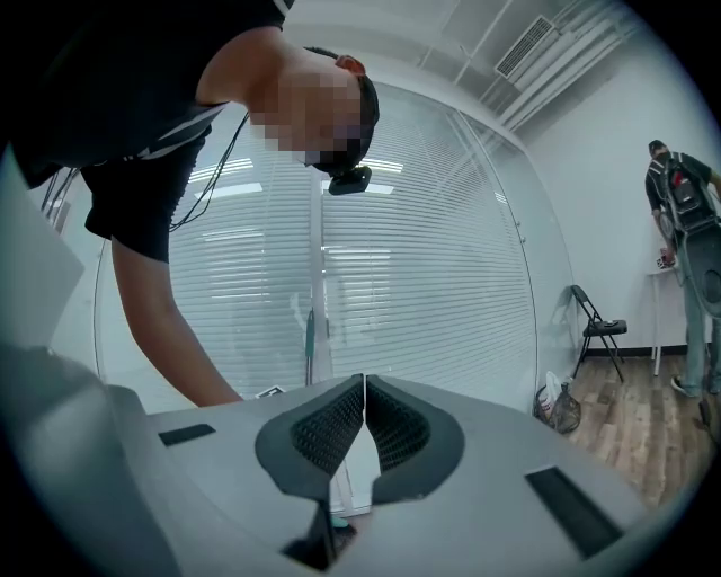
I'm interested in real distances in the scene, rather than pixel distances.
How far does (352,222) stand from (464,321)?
52.4cm

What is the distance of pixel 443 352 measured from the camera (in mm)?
523

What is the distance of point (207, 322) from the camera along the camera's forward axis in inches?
15.27

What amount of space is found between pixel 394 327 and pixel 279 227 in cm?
46.5

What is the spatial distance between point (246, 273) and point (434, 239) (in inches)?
24.83

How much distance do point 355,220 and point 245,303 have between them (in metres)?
0.419

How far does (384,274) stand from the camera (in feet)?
1.713

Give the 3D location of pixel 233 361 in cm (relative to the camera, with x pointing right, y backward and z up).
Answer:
(-35.9, -39.3, -20.3)

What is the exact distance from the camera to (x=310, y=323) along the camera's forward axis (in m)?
0.457

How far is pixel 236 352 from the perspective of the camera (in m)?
0.399

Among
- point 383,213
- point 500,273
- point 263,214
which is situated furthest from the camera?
point 500,273

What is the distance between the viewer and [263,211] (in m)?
0.469

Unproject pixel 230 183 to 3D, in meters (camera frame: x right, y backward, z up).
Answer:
(-0.458, -0.452, 0.371)

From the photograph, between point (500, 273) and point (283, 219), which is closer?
point (283, 219)

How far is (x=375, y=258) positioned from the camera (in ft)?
1.720

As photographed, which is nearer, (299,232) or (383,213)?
(299,232)

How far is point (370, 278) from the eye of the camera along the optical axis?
1.675 ft
